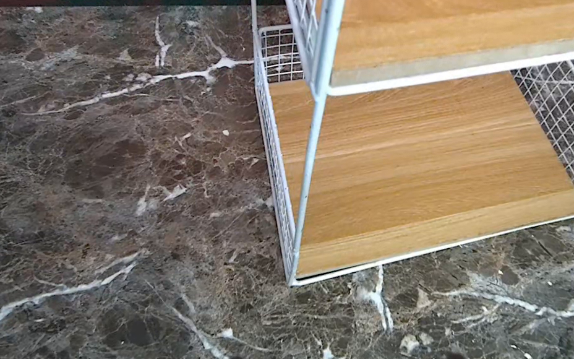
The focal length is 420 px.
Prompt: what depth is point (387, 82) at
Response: 0.151 m

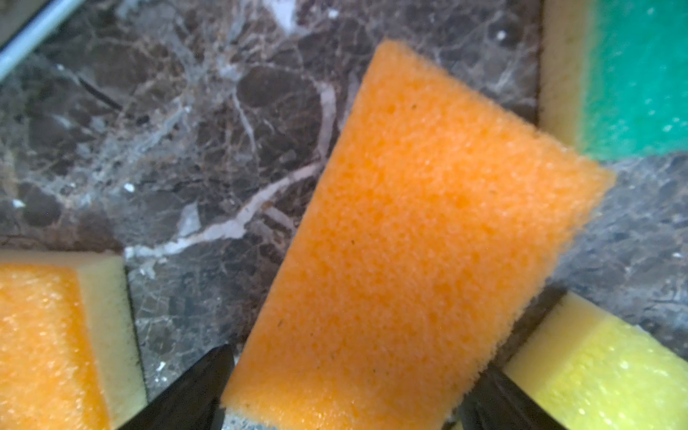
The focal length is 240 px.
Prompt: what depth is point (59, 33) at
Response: 0.080 m

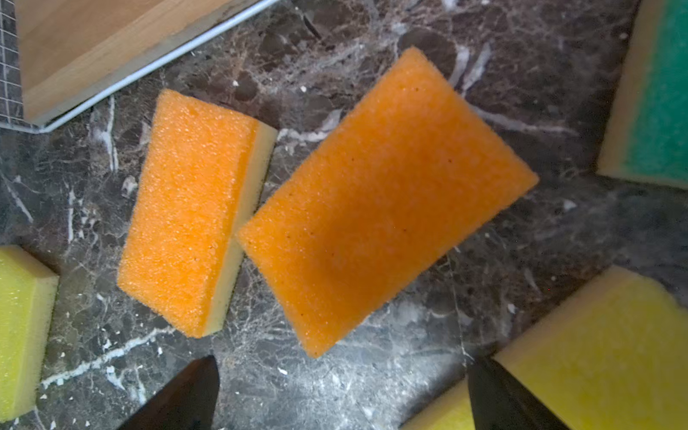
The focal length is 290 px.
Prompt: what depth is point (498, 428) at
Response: 0.080 m

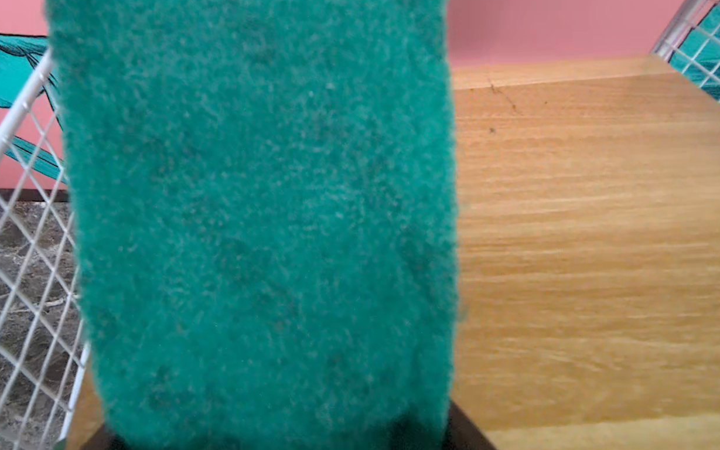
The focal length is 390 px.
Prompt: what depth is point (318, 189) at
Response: 0.066 m

